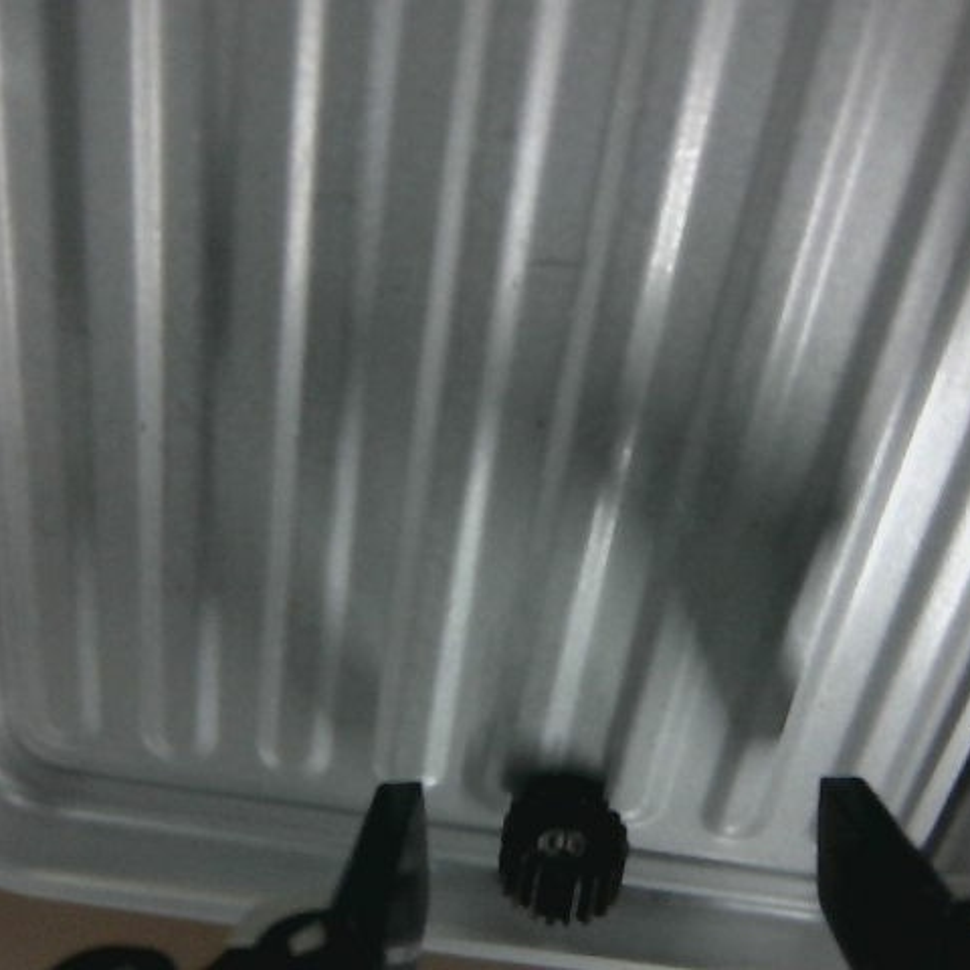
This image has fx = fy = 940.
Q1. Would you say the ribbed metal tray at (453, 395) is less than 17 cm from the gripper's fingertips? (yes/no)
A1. Yes

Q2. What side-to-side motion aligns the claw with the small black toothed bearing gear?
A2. 1.0 cm left

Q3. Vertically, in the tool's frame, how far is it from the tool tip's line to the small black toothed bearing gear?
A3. 0.2 cm down

